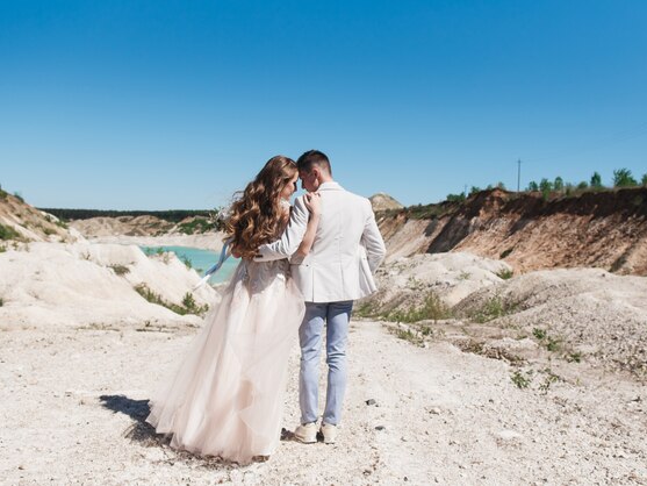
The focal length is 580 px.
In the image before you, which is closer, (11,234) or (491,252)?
(11,234)

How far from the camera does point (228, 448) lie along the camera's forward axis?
413cm

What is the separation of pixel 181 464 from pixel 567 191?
3860 centimetres

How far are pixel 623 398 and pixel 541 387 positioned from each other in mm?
908

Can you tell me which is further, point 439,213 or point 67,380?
point 439,213

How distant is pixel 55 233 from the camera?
3457 cm

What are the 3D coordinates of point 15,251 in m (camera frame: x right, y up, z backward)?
(-9.03, -0.26, -16.76)

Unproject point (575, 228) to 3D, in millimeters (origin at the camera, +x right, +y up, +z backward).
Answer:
(14870, 856, -34636)

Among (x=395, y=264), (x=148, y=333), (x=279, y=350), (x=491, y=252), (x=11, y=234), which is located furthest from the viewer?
(x=491, y=252)

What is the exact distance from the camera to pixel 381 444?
4.68 m

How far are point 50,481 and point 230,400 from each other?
127 centimetres

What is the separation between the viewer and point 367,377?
737cm

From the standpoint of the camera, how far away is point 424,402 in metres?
6.30

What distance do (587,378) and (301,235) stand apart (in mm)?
5736

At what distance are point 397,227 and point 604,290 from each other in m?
47.7

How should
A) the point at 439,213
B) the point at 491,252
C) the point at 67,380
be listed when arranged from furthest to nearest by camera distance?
the point at 439,213, the point at 491,252, the point at 67,380

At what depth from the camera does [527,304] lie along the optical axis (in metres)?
14.7

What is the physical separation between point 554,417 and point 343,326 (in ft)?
9.28

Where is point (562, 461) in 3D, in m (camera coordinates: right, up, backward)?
(1.87, -1.71, -4.59)

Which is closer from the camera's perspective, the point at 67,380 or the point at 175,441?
the point at 175,441

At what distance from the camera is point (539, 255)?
35084 millimetres

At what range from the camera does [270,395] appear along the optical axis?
4.19 meters

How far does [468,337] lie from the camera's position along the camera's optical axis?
11378mm
